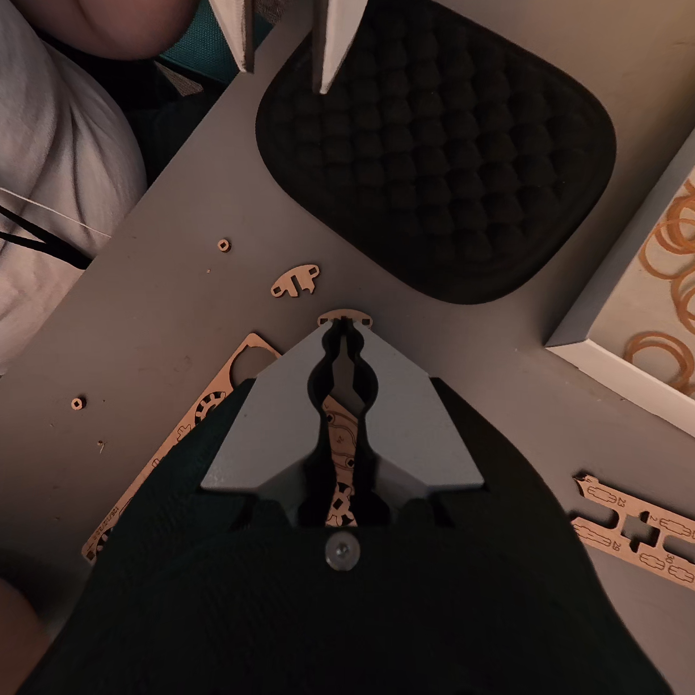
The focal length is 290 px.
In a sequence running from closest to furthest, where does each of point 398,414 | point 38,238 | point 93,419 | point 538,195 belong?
1. point 398,414
2. point 538,195
3. point 93,419
4. point 38,238

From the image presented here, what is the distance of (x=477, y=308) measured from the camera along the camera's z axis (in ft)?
0.514

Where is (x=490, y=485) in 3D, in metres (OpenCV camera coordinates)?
(0.032, 0.030, 0.064)

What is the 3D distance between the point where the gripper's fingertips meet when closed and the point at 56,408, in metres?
0.197

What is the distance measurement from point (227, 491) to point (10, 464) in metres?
0.234

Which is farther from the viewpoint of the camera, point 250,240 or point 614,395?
point 250,240

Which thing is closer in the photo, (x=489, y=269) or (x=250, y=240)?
(x=489, y=269)

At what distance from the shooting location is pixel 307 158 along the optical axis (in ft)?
0.521

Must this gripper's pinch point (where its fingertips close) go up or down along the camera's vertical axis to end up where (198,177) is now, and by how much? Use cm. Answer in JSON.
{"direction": "up", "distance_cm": 9.6}

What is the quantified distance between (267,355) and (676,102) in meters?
0.253

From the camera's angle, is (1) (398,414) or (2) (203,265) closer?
(1) (398,414)

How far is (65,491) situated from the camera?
0.182 m

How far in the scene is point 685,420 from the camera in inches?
4.94

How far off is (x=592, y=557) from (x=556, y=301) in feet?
0.409

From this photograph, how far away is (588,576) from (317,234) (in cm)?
17.3

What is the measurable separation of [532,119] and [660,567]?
21.6 cm

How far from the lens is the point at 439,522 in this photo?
0.197 ft

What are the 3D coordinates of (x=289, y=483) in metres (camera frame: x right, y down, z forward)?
(-0.013, 0.031, 0.067)

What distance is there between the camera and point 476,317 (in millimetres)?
156

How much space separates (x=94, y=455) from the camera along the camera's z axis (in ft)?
0.596

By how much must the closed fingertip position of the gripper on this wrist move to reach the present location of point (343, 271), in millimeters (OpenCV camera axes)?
(-1, -31, 16)

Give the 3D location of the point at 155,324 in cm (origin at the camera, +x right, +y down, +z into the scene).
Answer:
(-12.1, -1.4, 18.4)

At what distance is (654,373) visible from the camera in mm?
140

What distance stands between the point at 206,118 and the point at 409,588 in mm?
258

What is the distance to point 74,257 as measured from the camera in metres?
0.258

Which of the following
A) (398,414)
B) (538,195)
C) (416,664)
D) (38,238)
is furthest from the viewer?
(38,238)

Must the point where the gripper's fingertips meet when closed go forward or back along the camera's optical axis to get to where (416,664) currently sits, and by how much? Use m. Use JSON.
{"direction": "back", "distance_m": 0.114}
